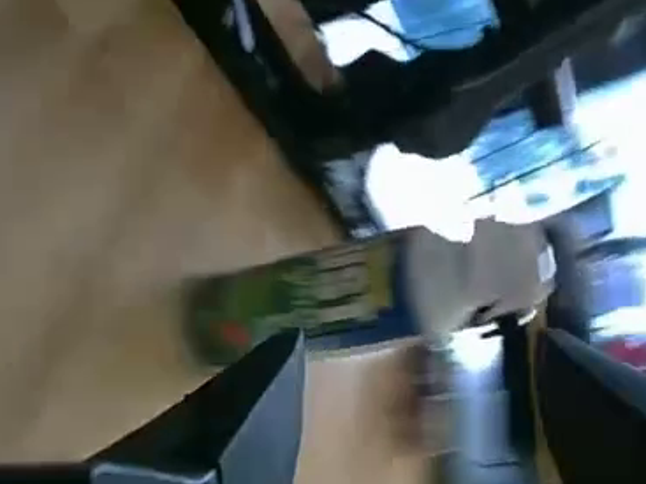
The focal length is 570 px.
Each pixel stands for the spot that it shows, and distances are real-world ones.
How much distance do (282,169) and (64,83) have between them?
206 millimetres

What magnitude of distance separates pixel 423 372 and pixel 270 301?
1.132 feet

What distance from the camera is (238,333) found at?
338 millimetres

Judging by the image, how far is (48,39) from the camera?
322 mm

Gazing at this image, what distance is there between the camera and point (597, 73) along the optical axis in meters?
3.427

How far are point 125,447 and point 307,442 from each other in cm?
40.3

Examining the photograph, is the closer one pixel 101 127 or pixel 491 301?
pixel 491 301

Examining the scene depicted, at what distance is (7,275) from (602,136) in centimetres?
382.6

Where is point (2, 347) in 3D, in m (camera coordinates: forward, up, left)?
(0.264, -0.047, 0.141)

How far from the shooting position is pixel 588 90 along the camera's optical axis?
3.471 m

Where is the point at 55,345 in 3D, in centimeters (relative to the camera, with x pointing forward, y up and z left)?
(28.5, -5.0, 12.8)

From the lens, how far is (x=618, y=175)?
11.493ft

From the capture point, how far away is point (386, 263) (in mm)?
295

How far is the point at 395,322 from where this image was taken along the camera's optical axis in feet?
0.961

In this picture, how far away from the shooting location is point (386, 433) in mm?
562

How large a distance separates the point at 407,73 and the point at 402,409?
13.82 inches

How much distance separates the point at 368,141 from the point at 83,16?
0.225 m

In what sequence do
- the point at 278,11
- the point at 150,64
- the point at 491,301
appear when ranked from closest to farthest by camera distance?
1. the point at 491,301
2. the point at 150,64
3. the point at 278,11

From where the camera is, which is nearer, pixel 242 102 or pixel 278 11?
pixel 242 102

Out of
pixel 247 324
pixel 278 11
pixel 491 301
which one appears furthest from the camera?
pixel 278 11

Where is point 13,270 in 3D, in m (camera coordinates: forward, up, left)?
(0.277, -0.013, 0.142)

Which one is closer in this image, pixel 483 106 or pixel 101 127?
pixel 101 127

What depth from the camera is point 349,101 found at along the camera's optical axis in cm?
46.6
